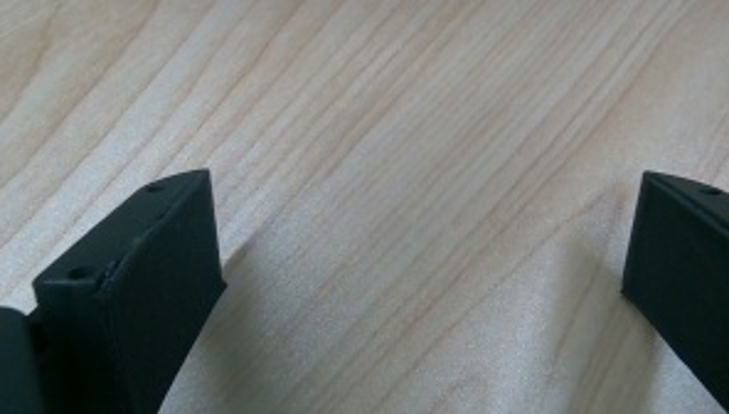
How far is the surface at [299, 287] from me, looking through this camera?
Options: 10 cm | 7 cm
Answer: 10 cm
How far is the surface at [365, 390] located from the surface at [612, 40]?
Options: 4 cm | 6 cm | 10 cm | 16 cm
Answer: 10 cm
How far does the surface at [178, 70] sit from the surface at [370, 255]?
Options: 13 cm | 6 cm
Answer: 6 cm
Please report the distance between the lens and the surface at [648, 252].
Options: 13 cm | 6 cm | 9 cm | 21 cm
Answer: 9 cm
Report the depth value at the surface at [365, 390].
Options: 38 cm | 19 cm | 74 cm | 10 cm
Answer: 10 cm
